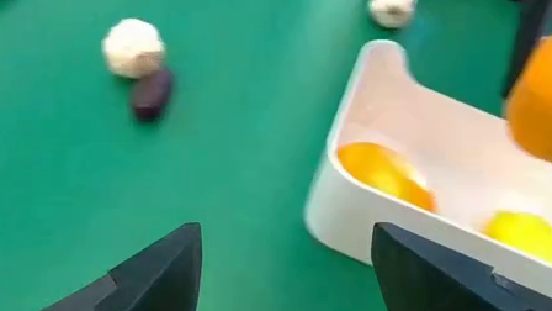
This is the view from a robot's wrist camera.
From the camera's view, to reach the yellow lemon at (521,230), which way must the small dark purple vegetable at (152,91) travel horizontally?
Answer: right
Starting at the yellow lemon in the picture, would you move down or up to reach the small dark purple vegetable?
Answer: up
